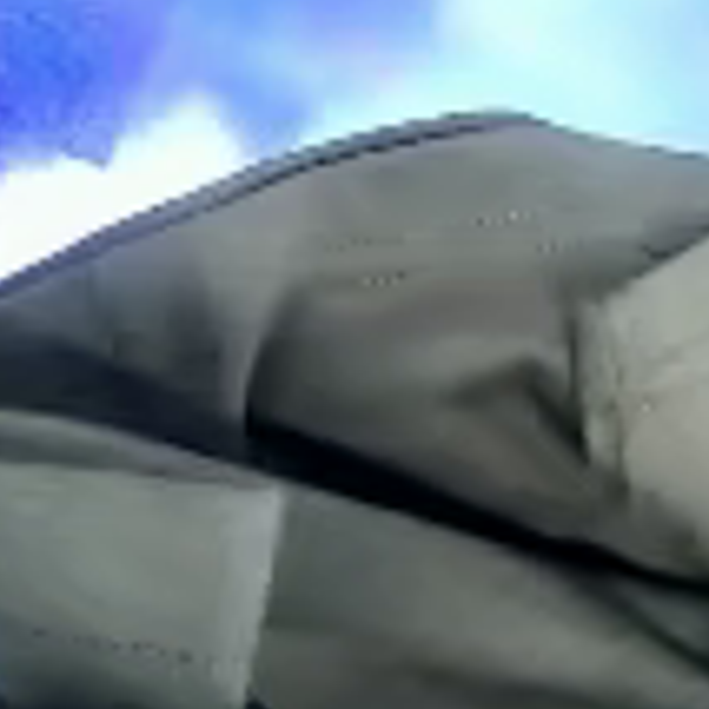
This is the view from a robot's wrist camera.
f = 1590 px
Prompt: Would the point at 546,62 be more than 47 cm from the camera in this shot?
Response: Nope

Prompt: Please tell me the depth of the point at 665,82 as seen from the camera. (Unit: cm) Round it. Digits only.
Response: 28

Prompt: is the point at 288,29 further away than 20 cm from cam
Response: Yep

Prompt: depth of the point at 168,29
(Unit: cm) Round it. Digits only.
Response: 24

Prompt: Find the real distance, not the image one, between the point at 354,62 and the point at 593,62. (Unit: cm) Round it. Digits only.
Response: 4

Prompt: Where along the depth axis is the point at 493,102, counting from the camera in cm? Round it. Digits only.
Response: 27

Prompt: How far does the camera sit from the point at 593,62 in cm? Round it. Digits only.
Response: 28

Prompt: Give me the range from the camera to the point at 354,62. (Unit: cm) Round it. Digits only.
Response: 26

